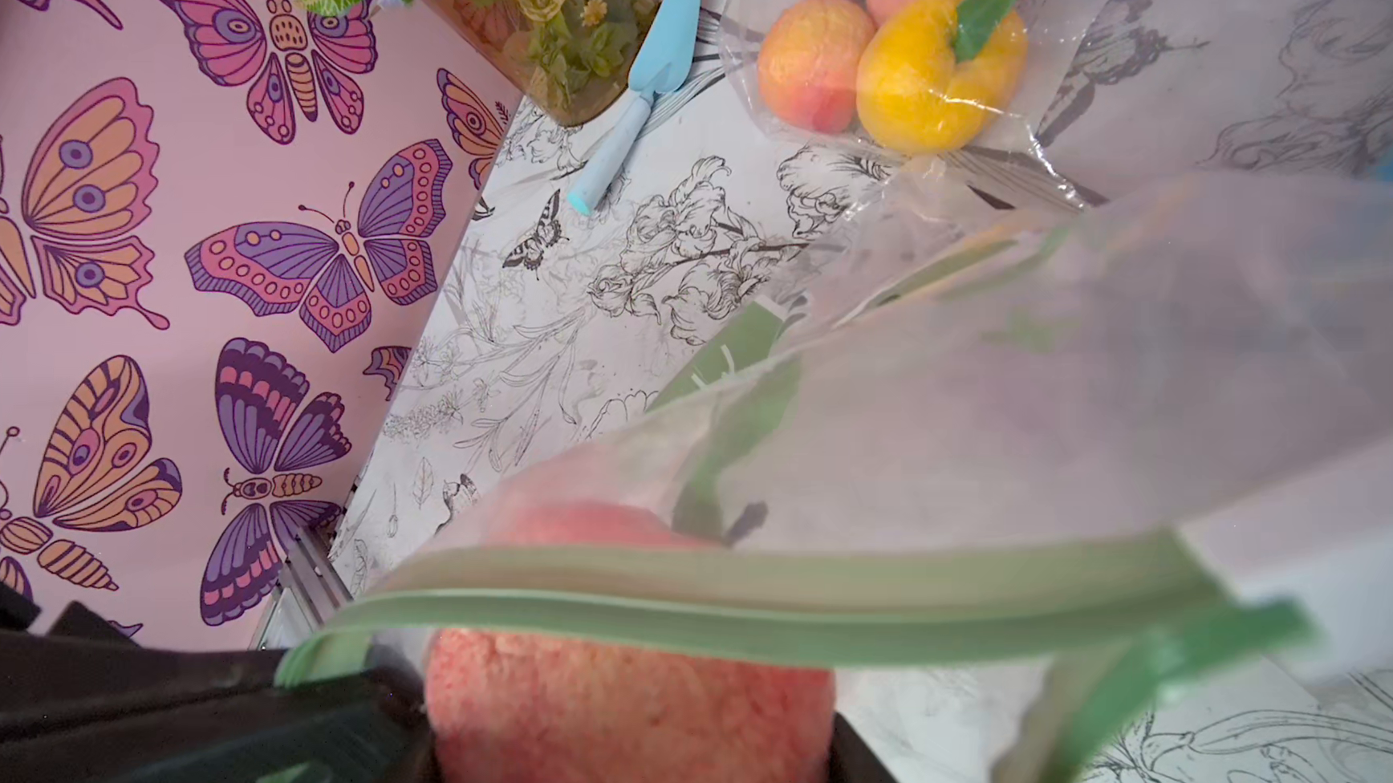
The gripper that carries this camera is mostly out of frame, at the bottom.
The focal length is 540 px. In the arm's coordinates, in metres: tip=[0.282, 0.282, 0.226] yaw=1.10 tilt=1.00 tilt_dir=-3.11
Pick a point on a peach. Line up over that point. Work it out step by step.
Peach: at (624, 758)
Going straight down, the gripper lands at: (634, 748)
Offset right in the image ~ 0.014 m
Offset up in the image ~ 0.001 m
Image right, in the arm's axes = (cos(yaw), sin(yaw)) = (cos(1.10), sin(1.10)) = (0.454, 0.891)
Image up, in the arm's axes = (-sin(yaw), cos(yaw)) = (-0.891, 0.454)
Move = offset right * image right + offset up * image up = 0.014 * (0.454, 0.891) + 0.001 * (-0.891, 0.454) = (0.005, 0.013) m
Target = tip + move = (0.282, 0.282) + (0.005, 0.013) = (0.287, 0.295) m
Length of the move = sqrt(0.005**2 + 0.013**2) = 0.014 m
Lined up before the move (within 0.02 m)? 0.014 < 0.02, so yes
